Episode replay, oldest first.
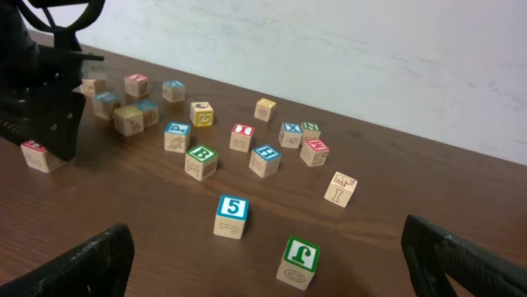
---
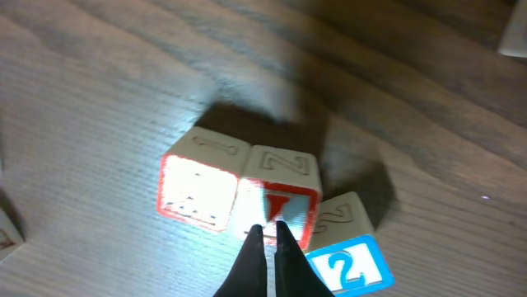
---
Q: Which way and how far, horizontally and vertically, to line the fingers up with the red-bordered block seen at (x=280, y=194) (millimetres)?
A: 7mm to the right and 14mm up
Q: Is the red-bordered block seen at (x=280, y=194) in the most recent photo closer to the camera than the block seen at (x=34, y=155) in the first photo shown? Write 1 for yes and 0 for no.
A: 1
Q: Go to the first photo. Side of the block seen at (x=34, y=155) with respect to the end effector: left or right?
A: Left
